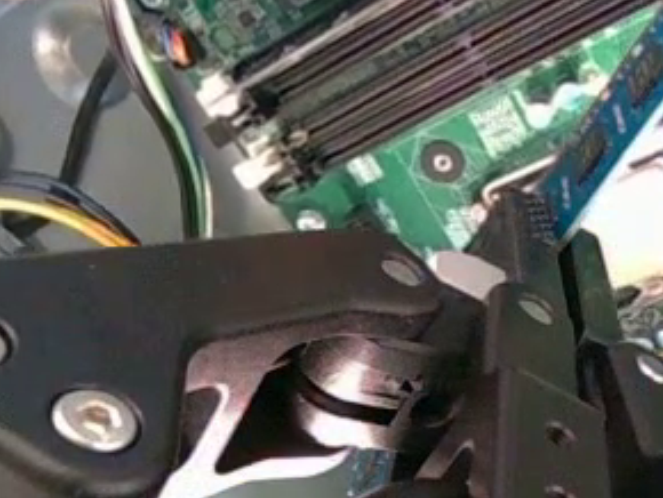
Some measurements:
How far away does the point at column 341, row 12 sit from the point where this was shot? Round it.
About 23 centimetres.

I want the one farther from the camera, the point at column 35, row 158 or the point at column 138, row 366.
The point at column 35, row 158.

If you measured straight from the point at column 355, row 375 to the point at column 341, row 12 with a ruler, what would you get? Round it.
About 14 centimetres.

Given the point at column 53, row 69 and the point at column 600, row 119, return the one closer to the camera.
The point at column 600, row 119.

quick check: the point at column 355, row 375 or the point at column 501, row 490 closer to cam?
The point at column 501, row 490.

